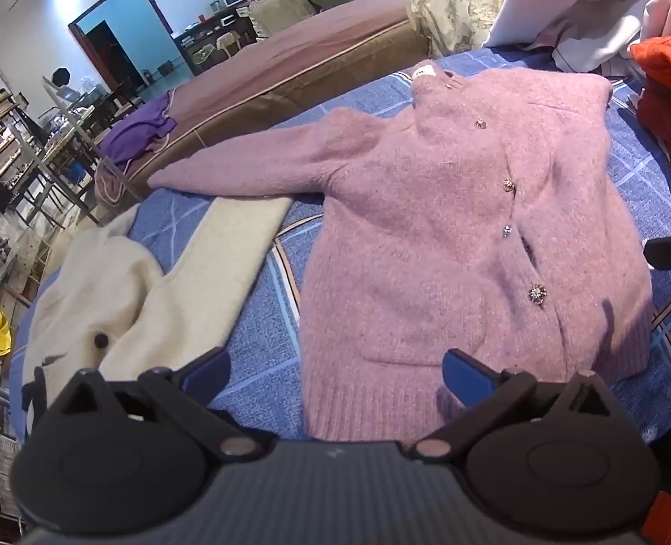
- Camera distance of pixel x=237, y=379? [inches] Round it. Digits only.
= 13
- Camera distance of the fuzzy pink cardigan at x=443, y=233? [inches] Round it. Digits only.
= 13
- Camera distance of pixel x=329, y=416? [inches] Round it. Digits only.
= 10
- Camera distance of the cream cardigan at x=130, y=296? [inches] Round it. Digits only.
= 15
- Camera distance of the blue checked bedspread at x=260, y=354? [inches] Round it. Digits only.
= 13
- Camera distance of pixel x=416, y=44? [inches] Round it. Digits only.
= 37
